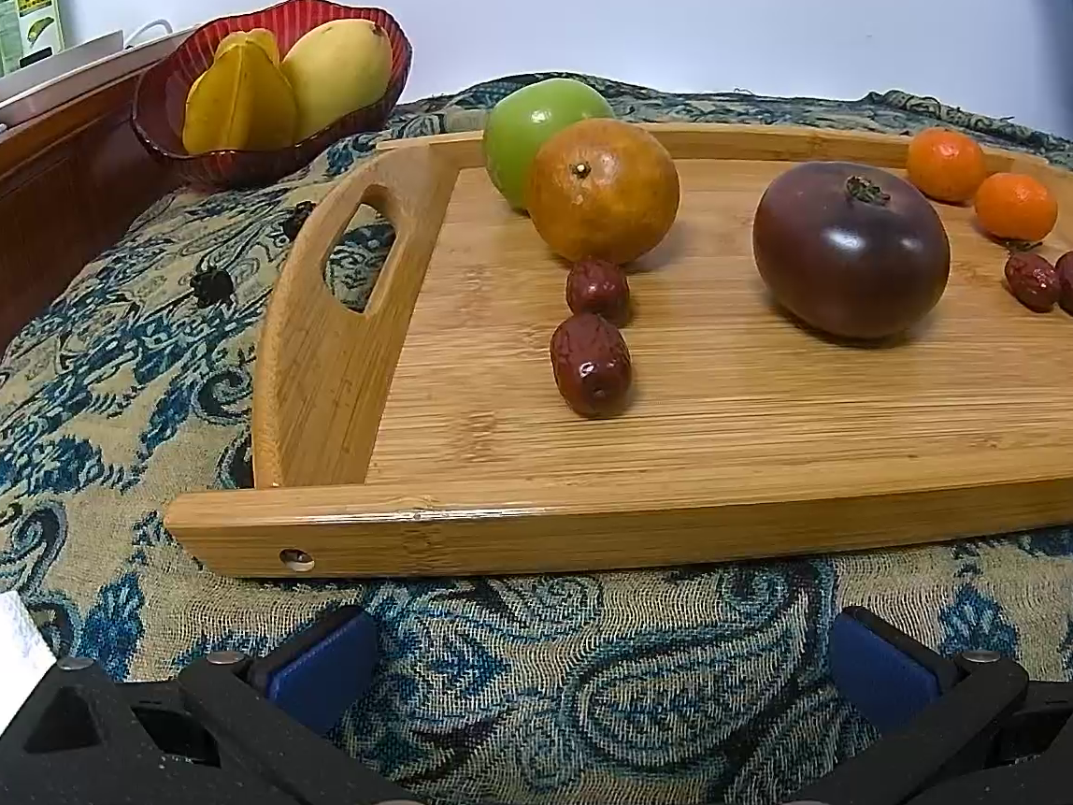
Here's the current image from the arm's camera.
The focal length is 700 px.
Along the viewing direction, how far away is the green apple seen at (x=550, y=105)?
Options: 69.3 cm | 25.5 cm | 114.2 cm | 42.1 cm
25.5 cm

Along the viewing direction, how far away is the bamboo tray seen at (x=415, y=438)?
Options: 41.3 cm | 12.4 cm | 18.5 cm | 27.7 cm
18.5 cm

Along the viewing direction, how far away is the red bowl seen at (x=161, y=92)?
Options: 19.0 cm | 8.9 cm | 86.5 cm | 40.6 cm
40.6 cm

Along the viewing direction, how far away is the dark purple fruit seen at (x=592, y=362)?
Options: 10.3 cm | 17.9 cm
17.9 cm

What gripper opening do I need for the dark purple fruit seen at (x=592, y=362)?
Options: 8.7 cm | 2.1 cm | 4.2 cm
2.1 cm

